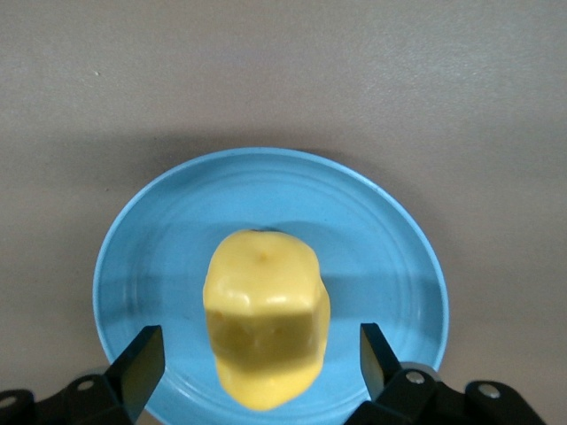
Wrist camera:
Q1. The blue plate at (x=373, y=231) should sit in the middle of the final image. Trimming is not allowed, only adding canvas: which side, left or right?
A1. right

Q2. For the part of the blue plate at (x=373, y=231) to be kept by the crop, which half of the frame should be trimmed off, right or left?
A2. left

